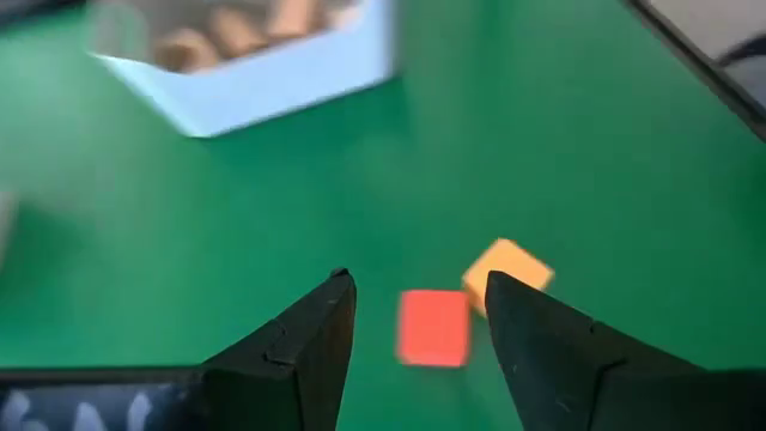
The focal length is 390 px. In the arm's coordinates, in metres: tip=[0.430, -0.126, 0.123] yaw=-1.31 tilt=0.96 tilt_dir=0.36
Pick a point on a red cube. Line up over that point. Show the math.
Red cube: at (432, 346)
Spot straight below the gripper: (432, 361)
Error right in the picture ≈ 0.001 m
Error up in the picture ≈ 0.006 m
Picture right, in the arm's axes = (cos(yaw), sin(yaw)) = (cos(-1.31), sin(-1.31)) = (0.258, -0.966)
Picture up, in the arm's axes = (-sin(yaw), cos(yaw)) = (0.966, 0.258)
Move = error right · picture right + error up · picture up = 0.001 · (0.258, -0.966) + 0.006 · (0.966, 0.258) = (0.006, 0.001) m
Goal = tip + move = (0.430, -0.126) + (0.006, 0.001) = (0.436, -0.125) m
Length of the move = √(0.006² + 0.001²) = 0.006 m
Lined up already (within 0.02 m)? 0.006 < 0.02, so yes
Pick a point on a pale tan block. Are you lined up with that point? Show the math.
Pale tan block: at (504, 258)
Spot straight below the gripper: (432, 361)
Error right in the picture ≈ 0.038 m
Error up in the picture ≈ 0.045 m
Picture right, in the arm's axes = (cos(yaw), sin(yaw)) = (cos(-1.31), sin(-1.31)) = (0.258, -0.966)
Picture up, in the arm's axes = (-sin(yaw), cos(yaw)) = (0.966, 0.258)
Move = error right · picture right + error up · picture up = 0.038 · (0.258, -0.966) + 0.045 · (0.966, 0.258) = (0.053, -0.025) m
Goal = tip + move = (0.430, -0.126) + (0.053, -0.025) = (0.483, -0.151) m
Length of the move = √(0.053² + (-0.025)²) = 0.059 m
Lined up (within 0.02 m)? 0.059 ≥ 0.02, so no
